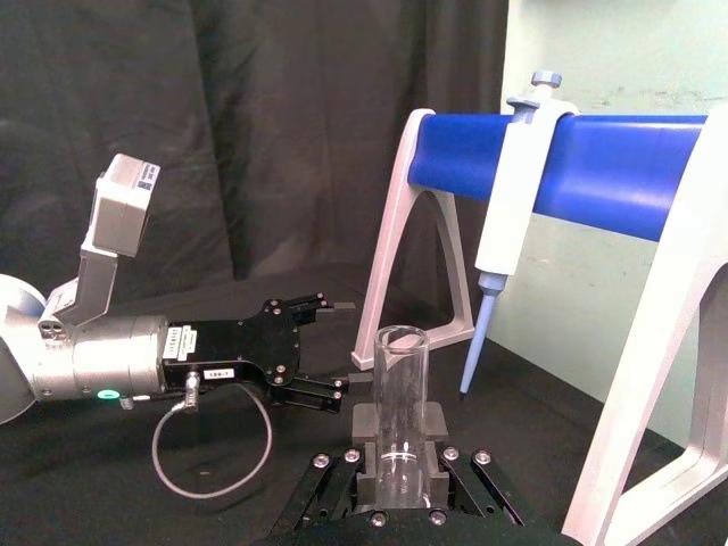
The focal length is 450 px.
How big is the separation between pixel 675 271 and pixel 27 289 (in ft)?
1.400

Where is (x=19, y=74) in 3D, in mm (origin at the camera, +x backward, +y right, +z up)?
(-563, -435, 253)

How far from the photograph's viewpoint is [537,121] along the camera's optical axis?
0.291m

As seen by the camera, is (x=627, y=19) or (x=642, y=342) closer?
(x=642, y=342)

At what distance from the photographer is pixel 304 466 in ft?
1.228

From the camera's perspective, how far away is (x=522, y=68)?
78.5cm

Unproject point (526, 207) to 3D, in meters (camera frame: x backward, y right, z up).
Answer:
(-0.305, 0.111, 0.045)

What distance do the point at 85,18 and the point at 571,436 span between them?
0.739 m

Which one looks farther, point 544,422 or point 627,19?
point 627,19

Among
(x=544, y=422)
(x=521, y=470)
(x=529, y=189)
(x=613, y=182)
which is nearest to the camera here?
(x=613, y=182)

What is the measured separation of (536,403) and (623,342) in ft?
1.217

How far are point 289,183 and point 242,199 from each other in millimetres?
84

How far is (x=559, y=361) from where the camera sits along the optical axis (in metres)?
0.862

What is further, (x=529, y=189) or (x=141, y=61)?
(x=141, y=61)

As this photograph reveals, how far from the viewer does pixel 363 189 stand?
2.678 ft

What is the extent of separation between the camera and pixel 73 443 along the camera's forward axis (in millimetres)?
403

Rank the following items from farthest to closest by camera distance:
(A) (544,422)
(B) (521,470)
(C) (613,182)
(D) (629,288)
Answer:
(D) (629,288), (A) (544,422), (B) (521,470), (C) (613,182)

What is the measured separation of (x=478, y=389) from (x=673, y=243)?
0.285 metres

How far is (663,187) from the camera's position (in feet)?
0.807

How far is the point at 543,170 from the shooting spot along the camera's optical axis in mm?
303

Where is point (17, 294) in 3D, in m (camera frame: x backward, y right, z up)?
(-0.318, -0.248, -0.015)

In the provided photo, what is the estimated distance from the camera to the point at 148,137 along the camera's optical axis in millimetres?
644

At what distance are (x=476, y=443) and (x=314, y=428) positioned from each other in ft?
0.490
